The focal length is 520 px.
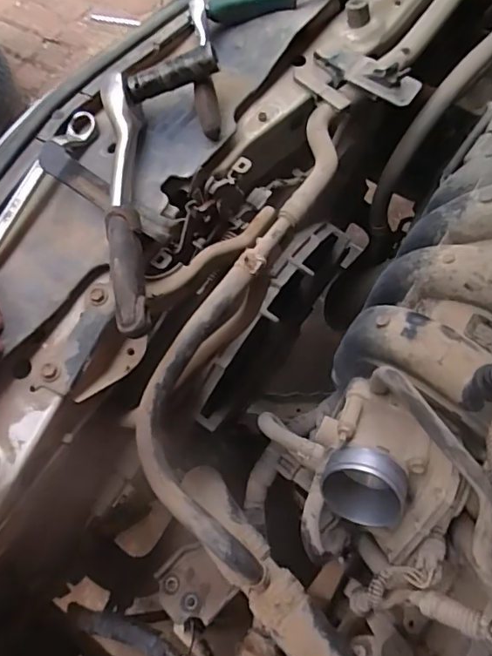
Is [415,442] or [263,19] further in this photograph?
[263,19]

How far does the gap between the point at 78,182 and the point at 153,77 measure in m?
0.11

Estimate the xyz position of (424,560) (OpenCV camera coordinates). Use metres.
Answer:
(0.141, 0.183, 0.411)

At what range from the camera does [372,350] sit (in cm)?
43.4

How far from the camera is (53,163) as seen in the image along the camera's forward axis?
16.27 inches

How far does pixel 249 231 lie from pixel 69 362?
174 mm

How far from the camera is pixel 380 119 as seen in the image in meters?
0.63

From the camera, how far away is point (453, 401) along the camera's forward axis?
1.296ft

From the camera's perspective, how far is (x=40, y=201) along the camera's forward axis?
418mm

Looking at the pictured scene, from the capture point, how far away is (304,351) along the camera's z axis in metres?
1.40

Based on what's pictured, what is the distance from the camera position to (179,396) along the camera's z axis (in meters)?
0.53

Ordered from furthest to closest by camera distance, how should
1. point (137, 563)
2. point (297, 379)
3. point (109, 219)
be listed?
point (297, 379), point (137, 563), point (109, 219)

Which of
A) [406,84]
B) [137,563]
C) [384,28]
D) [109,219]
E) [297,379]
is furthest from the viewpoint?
[297,379]

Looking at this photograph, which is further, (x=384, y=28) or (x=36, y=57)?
(x=36, y=57)

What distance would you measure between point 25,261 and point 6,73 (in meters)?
1.40

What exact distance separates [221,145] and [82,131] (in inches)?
4.92

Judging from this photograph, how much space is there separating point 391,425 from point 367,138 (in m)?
0.38

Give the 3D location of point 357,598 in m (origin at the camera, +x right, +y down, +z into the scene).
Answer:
(0.113, 0.274, 0.533)

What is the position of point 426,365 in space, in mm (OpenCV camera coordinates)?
(139, 29, 395)

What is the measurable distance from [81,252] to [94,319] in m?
0.06

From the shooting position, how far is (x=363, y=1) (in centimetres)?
49.0

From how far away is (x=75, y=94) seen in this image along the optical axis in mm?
450

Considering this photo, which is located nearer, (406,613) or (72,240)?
(72,240)
